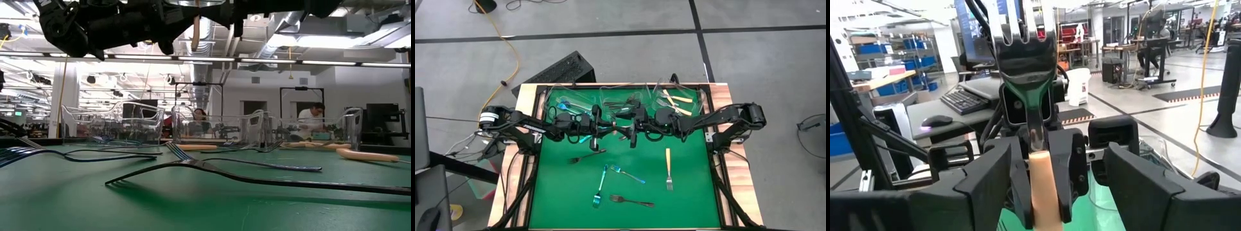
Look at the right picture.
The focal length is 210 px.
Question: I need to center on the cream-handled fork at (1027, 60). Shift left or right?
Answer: left

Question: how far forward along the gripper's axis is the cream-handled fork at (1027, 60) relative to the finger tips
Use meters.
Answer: 0.017 meters

